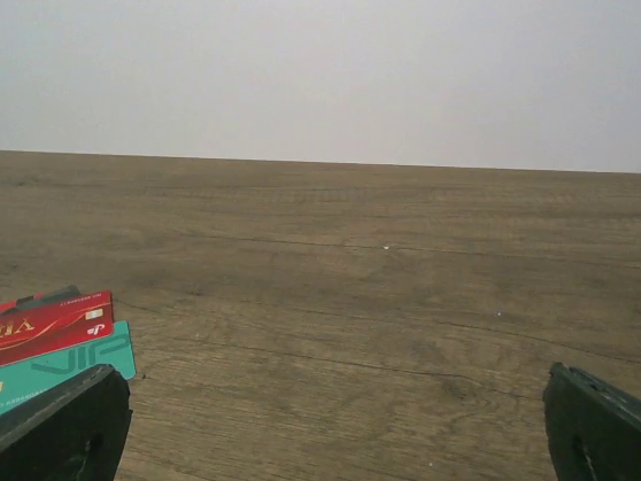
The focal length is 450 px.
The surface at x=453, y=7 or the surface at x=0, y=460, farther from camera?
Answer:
the surface at x=453, y=7
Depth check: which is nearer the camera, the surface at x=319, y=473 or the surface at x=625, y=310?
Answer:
the surface at x=319, y=473
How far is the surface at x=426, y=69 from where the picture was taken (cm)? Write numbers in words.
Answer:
forty-four centimetres
